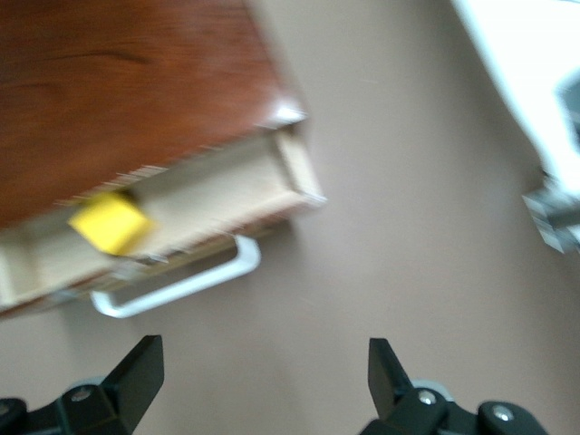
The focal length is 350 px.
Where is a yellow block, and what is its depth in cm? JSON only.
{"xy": [110, 221], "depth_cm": 35.4}
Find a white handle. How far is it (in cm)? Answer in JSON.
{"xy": [246, 260], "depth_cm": 39.1}
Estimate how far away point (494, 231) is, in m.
0.526
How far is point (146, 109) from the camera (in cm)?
32.7
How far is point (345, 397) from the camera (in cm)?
48.8
